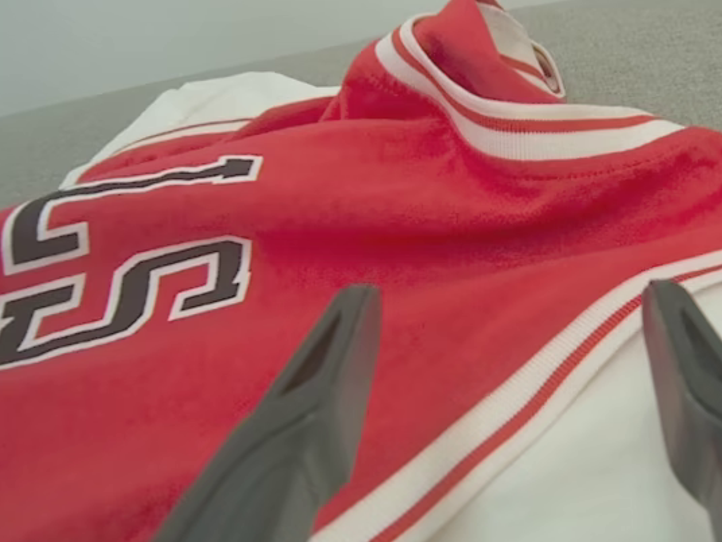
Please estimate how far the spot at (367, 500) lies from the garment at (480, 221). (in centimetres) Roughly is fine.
Approx. 8 centimetres.
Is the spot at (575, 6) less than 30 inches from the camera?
Yes.
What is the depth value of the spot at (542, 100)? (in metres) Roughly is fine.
Approx. 0.18 metres.
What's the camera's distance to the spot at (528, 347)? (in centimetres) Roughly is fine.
Approx. 15 centimetres.
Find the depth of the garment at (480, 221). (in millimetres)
Approx. 178 millimetres.
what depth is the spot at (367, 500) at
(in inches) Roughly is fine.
Approx. 6 inches.
